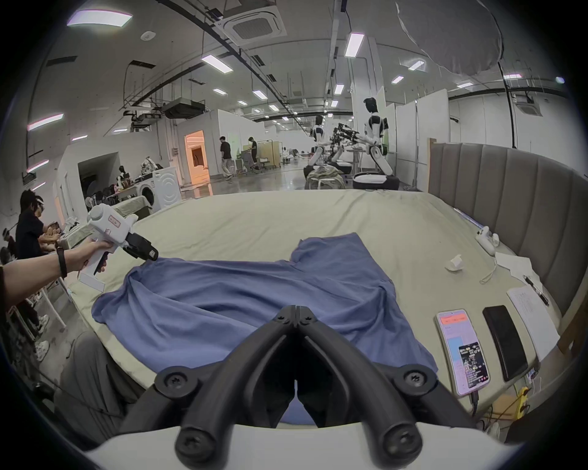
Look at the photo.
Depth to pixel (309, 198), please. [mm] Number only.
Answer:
891
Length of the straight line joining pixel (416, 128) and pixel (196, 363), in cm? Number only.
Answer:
386.3
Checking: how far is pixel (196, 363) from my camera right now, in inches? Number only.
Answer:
6.5
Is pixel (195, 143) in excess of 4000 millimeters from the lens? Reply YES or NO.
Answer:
YES
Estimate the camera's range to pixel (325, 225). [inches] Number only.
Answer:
22.1
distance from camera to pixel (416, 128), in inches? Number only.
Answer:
90.8
